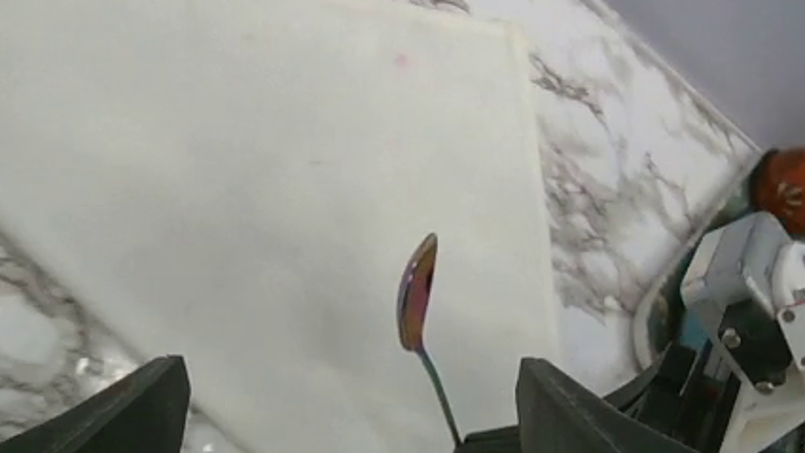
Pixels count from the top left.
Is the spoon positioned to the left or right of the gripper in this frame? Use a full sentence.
With the gripper as reference, the spoon sits to the right.
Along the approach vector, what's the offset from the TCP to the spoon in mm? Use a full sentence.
In the pointing direction, the distance still to close between the jaws and the spoon is 118 mm.
